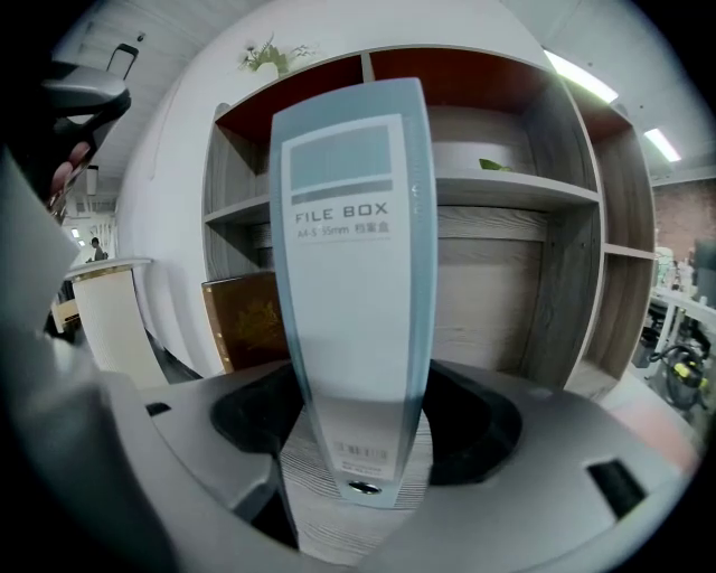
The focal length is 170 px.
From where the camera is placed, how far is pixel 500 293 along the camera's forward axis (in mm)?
265

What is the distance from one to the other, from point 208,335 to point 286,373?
0.755 m

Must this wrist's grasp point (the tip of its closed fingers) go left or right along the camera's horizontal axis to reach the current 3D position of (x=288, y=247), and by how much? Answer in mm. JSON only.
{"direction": "left", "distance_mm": 19}

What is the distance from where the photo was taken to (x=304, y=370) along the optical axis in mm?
64

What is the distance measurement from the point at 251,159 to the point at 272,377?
1.536 feet

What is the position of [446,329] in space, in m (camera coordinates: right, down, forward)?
(0.168, 0.097, 0.304)

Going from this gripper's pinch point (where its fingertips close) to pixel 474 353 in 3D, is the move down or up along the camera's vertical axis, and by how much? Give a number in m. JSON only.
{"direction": "down", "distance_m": 0.099}

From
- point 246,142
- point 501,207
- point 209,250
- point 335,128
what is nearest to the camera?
point 335,128

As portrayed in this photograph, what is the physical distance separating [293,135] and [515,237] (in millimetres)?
351

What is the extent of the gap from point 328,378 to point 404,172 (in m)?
0.077

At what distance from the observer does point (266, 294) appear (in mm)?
316

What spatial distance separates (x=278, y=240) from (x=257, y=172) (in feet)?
1.410

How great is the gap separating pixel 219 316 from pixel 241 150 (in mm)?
358

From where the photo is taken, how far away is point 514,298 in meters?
0.259

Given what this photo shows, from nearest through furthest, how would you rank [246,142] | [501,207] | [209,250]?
[501,207]
[209,250]
[246,142]

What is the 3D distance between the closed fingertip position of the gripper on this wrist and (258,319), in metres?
0.274

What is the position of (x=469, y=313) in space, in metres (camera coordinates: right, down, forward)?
(0.206, 0.064, 0.288)

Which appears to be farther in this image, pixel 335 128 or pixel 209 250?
pixel 209 250

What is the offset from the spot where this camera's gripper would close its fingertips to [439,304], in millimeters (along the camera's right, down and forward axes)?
(153, -7, 192)

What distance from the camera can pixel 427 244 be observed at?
4.7 cm

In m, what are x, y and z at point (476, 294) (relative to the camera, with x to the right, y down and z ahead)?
(0.213, 0.027, 0.278)

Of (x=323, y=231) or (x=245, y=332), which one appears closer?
(x=323, y=231)

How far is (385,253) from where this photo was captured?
49 millimetres

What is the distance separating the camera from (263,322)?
308 millimetres

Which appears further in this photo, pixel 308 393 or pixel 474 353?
pixel 474 353

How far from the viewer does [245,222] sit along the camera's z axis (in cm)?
28.9

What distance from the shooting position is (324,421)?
67 mm
